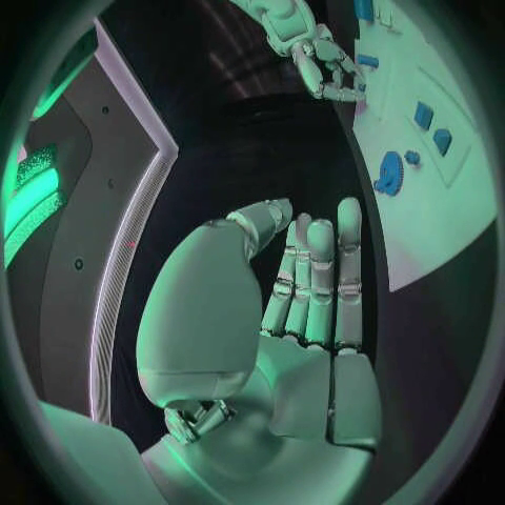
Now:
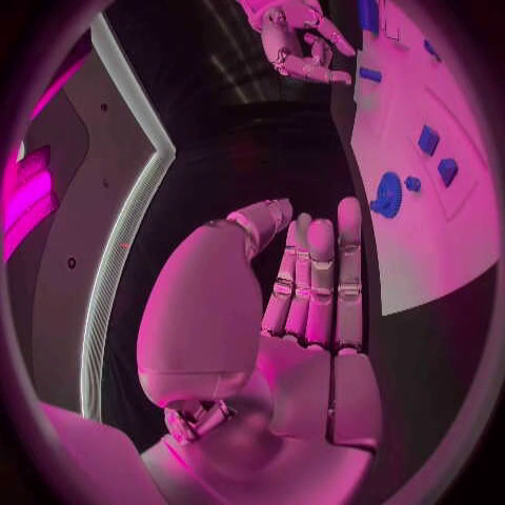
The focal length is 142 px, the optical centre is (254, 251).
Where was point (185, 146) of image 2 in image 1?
[188, 144]
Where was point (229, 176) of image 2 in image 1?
[233, 170]
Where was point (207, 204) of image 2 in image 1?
[212, 199]
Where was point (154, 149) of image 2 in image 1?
[156, 149]
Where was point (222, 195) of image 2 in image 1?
[226, 189]
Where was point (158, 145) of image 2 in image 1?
[160, 144]
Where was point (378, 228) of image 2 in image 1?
[382, 207]
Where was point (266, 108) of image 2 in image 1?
[267, 102]
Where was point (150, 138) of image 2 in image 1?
[153, 137]
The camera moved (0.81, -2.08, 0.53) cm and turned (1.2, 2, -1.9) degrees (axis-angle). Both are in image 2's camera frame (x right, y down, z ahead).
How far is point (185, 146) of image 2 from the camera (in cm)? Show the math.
Same point in image 1: (188, 144)
Lens distortion: too large to triangulate
Depth by eye: about 139.7 cm
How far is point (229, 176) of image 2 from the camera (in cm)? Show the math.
Same point in image 1: (233, 170)
Lens distortion: too large to triangulate
Depth by eye: about 96.2 cm
